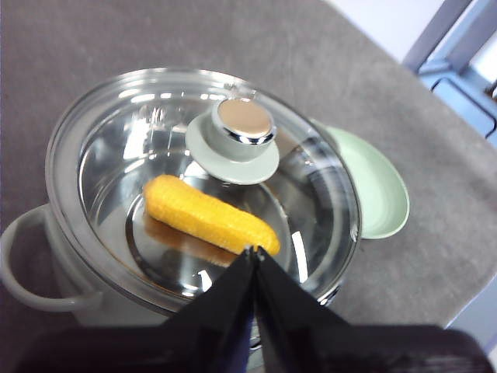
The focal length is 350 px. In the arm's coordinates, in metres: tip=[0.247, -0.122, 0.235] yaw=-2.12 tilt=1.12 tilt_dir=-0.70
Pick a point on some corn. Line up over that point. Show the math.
Corn: at (210, 215)
Where the gripper would land: below the image
Offset right in the image ≈ -0.001 m
Offset up in the image ≈ 0.113 m
Image right, in the arm's axes = (cos(yaw), sin(yaw)) = (cos(-2.12), sin(-2.12)) = (-0.522, -0.853)
Image up, in the arm's axes = (-sin(yaw), cos(yaw)) = (0.853, -0.522)
Move = offset right × image right + offset up × image up = -0.001 × (-0.522, -0.853) + 0.113 × (0.853, -0.522) = (0.097, -0.058) m
New position = tip + move = (0.247, -0.122) + (0.097, -0.058) = (0.344, -0.180) m
Length of the move = √(0.097² + (-0.058)²) = 0.113 m
Lined up already (within 0.02 m)? 0.113 ≥ 0.02, so no
